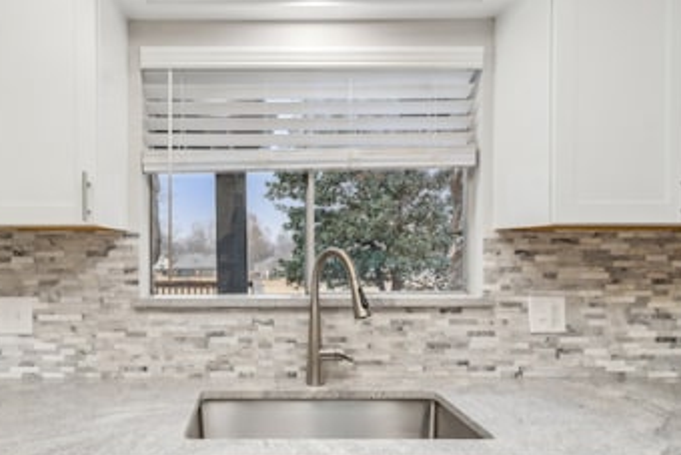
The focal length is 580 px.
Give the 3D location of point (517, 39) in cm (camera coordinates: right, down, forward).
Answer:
(53, -58, 191)

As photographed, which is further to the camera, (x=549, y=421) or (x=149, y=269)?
(x=149, y=269)

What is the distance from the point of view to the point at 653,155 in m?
1.73

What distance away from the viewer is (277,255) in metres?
2.05

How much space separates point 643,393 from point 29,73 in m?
2.00

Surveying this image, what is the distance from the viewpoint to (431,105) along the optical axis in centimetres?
209

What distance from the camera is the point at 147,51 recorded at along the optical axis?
1.90m

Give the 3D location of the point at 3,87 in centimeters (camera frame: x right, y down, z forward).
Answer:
(-93, -39, 149)

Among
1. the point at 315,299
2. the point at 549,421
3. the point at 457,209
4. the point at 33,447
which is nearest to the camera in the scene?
the point at 33,447

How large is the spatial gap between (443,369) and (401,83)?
99 centimetres

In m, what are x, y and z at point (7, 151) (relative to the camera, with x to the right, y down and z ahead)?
(-0.92, -0.21, 1.48)

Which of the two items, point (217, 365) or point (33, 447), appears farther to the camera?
point (217, 365)

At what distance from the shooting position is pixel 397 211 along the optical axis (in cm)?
212

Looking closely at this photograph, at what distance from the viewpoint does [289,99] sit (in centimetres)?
201

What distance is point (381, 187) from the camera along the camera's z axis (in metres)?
2.10

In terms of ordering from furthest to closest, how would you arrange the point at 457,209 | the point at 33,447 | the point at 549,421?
the point at 457,209, the point at 549,421, the point at 33,447

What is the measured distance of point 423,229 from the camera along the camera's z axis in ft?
6.98

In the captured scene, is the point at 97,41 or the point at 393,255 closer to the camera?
the point at 97,41

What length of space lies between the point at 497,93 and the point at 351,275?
81 cm

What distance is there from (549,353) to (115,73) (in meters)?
1.68

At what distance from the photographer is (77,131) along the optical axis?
152 centimetres

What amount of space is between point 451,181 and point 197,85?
0.96 metres

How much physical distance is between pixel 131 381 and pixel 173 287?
36cm
